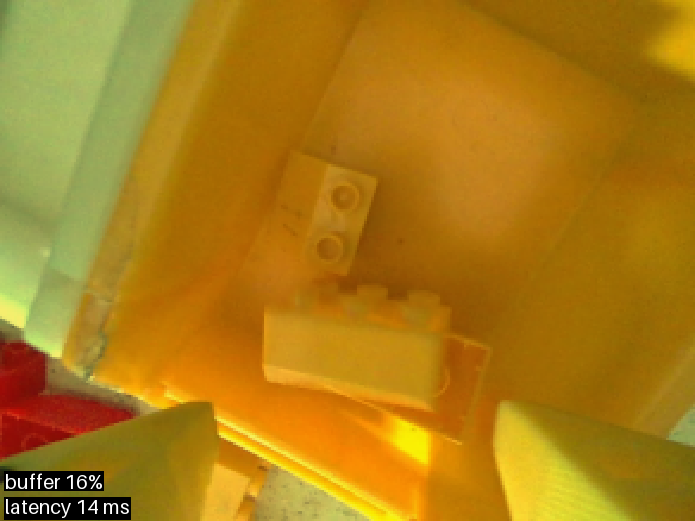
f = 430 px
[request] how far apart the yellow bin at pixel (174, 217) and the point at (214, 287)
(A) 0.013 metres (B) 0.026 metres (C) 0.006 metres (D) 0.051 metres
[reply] D
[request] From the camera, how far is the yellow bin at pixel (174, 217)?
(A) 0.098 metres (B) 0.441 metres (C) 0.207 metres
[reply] A
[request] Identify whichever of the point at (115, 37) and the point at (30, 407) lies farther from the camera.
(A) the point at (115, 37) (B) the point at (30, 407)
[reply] B
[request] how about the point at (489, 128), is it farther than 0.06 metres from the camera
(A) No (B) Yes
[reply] B
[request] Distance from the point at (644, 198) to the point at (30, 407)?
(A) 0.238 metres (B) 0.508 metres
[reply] A
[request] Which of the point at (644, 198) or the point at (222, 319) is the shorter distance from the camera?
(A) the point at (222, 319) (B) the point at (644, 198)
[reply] B
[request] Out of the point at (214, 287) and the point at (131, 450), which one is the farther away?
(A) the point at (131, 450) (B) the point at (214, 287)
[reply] B
